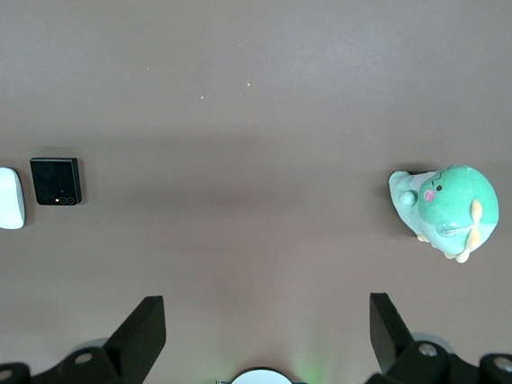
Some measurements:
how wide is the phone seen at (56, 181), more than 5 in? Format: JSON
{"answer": false}

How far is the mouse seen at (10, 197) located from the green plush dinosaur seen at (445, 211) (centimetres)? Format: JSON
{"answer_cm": 70.1}

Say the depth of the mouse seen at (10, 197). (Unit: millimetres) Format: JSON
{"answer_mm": 595}

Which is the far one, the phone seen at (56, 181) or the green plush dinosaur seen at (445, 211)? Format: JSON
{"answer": "phone"}

